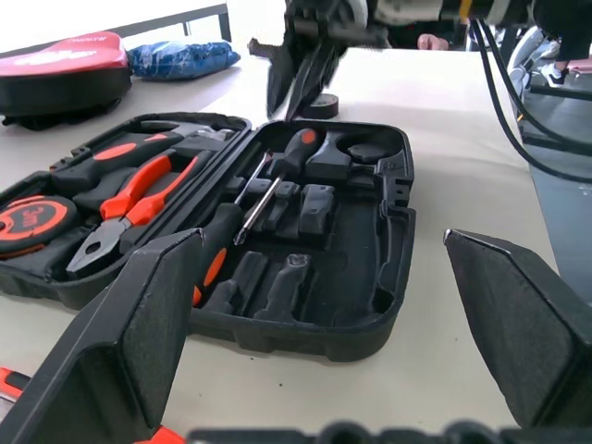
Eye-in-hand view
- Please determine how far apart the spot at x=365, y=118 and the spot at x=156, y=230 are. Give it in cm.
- 29.9 centimetres.
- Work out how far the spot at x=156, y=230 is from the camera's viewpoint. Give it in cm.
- 21.9 centimetres.
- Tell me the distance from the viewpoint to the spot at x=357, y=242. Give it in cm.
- 23.0 centimetres.
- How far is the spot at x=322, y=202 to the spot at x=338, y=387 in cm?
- 12.1 centimetres.
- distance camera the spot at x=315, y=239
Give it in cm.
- 22.8 centimetres.
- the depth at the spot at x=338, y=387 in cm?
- 16.1 centimetres.
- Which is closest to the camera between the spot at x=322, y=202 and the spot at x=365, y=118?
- The spot at x=322, y=202.
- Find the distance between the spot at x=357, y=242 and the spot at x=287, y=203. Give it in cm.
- 5.6 centimetres.
